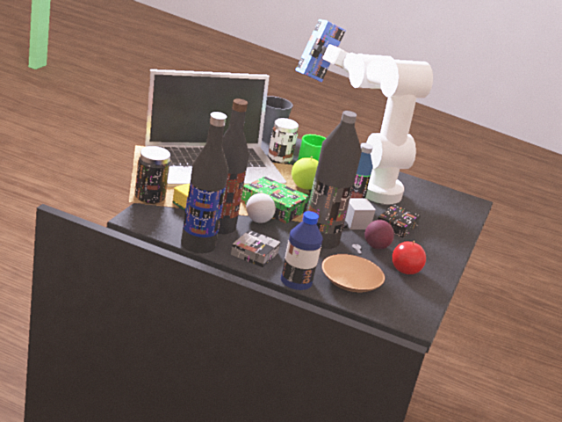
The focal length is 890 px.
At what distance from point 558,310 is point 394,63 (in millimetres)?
1480

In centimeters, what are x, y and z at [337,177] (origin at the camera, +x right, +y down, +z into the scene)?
(12.2, -7.3, 191.5)

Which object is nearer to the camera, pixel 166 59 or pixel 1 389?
pixel 1 389

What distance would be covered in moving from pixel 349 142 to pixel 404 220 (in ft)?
1.074

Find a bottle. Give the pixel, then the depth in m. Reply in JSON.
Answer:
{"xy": [335, 179], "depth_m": 1.918}

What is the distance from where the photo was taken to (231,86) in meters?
2.310

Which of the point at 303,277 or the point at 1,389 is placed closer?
the point at 303,277

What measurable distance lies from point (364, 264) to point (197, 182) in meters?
0.410

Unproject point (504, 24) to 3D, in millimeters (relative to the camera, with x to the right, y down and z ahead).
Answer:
(1145, -956, 4553)

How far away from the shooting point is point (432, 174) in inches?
160.78

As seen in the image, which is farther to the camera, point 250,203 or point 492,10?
point 492,10

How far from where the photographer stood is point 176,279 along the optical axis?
1597 mm

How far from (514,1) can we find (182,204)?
3017 mm

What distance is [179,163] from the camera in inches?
87.23

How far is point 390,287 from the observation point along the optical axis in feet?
6.247

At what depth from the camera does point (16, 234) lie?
299.9 cm

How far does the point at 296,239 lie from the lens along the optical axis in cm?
178.3

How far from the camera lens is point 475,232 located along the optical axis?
2.208 meters
